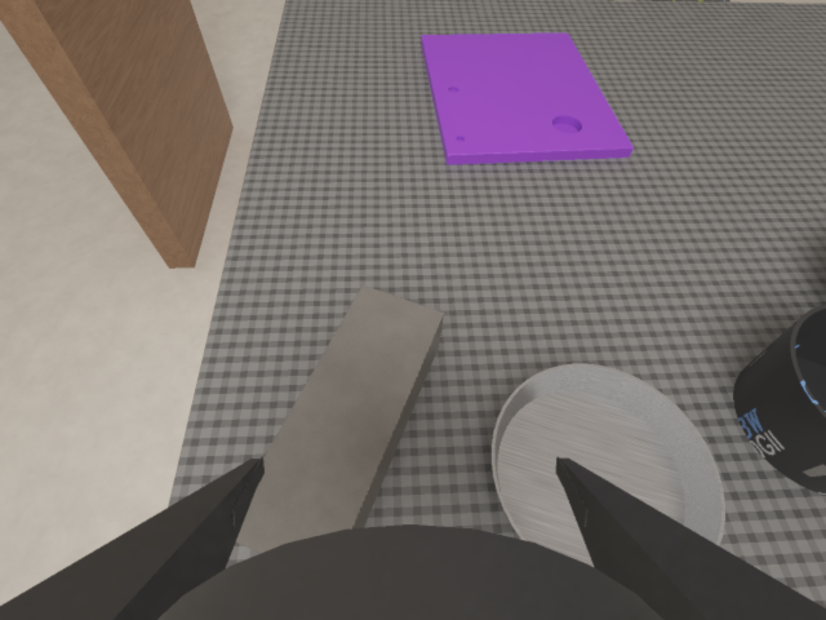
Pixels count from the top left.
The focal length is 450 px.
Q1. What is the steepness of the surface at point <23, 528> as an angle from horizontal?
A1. 0 deg

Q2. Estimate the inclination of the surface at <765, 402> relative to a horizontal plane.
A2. 84 deg

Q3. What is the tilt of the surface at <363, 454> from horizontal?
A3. 0 deg

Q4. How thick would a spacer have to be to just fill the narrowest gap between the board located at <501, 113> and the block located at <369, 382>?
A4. 170mm

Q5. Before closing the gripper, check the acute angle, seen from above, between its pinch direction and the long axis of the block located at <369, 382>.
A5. 68 deg

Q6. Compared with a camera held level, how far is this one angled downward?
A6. 57 deg

